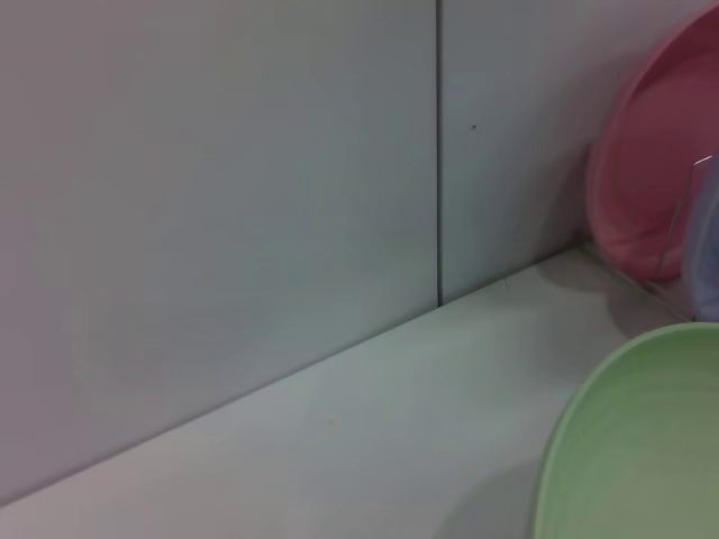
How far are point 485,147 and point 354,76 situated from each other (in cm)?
12.6

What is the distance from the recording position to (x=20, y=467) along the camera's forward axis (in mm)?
415

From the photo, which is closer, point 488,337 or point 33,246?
point 33,246

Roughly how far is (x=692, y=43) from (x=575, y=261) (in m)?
0.180

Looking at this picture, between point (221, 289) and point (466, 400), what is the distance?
0.570 ft

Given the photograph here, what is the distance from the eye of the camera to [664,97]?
0.474m

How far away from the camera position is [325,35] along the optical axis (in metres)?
0.371

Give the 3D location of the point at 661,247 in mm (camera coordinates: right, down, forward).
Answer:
(228, -18, 511)

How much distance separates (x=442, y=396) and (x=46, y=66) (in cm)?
29.9

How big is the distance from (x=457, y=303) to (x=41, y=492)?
312mm

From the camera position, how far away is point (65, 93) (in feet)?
1.055

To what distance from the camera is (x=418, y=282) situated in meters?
0.510

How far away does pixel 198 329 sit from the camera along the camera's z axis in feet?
1.407

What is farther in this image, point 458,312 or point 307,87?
point 458,312

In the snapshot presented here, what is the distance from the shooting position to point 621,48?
1.621 feet

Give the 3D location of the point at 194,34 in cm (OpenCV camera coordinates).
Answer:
(-7.7, -11.6, 33.6)

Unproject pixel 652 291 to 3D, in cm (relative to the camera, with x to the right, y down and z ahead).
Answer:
(22.2, 1.4, 51.2)

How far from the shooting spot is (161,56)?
1.095 feet

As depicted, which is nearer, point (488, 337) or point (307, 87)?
point (307, 87)

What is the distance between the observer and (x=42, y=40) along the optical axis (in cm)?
30.5
